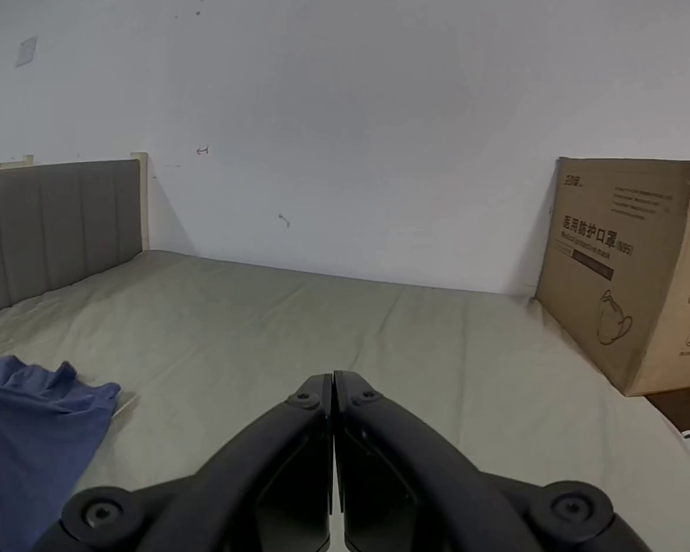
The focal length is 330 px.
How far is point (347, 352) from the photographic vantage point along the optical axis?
68.6 cm

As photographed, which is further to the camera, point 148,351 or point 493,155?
point 493,155

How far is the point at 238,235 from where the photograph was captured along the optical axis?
1158mm

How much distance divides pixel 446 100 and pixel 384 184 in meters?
0.345

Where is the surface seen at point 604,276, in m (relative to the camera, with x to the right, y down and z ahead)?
(0.657, 0.022, 0.678)

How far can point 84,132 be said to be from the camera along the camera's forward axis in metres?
1.100

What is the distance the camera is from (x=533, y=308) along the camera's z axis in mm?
978

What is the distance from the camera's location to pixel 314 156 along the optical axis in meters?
1.036

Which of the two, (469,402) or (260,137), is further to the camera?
(260,137)

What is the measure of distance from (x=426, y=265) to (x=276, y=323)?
57.5 centimetres

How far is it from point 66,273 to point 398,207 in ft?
3.557

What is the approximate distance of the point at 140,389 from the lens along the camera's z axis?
18.77 inches

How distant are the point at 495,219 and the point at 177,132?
1.191 metres

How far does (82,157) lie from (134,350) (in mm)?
1182

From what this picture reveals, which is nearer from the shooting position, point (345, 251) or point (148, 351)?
point (148, 351)

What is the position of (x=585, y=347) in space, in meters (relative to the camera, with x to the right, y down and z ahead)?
(0.630, 0.208, 0.725)

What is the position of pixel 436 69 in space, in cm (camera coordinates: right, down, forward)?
(30.0, -65.0, 89.3)

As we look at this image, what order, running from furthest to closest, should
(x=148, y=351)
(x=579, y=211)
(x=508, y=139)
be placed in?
(x=508, y=139), (x=579, y=211), (x=148, y=351)

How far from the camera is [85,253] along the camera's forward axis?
2.794ft

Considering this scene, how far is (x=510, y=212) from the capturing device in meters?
1.017

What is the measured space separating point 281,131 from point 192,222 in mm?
486

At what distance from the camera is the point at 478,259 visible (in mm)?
1083

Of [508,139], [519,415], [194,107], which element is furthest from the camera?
[194,107]
